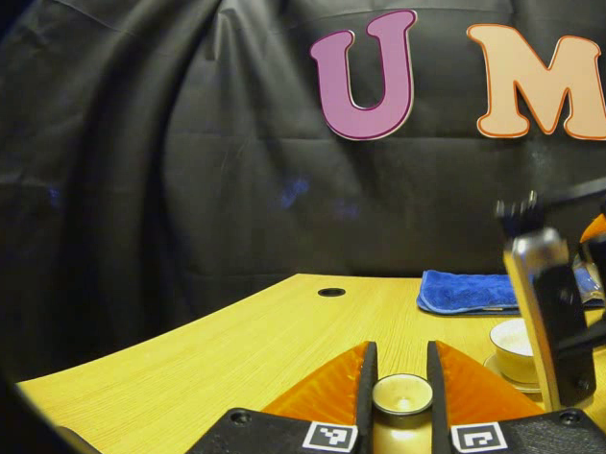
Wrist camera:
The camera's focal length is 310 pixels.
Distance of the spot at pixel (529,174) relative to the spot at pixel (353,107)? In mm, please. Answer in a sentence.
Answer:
The distance from the spot at pixel (353,107) to the spot at pixel (529,174) is 415 millimetres.
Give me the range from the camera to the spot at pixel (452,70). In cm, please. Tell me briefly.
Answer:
The depth of the spot at pixel (452,70) is 51.9 centimetres.
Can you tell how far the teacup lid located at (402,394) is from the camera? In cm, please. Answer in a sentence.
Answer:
The teacup lid located at (402,394) is at a depth of 10.2 centimetres.
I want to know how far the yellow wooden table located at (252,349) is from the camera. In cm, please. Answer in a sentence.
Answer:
The range from the camera to the yellow wooden table located at (252,349) is 34.4 centimetres.
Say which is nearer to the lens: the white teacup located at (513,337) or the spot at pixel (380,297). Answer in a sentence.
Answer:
Comparing the white teacup located at (513,337) with the spot at pixel (380,297), the nearer to the camera is the white teacup located at (513,337).
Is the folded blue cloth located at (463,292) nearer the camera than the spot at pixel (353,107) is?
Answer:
Yep.
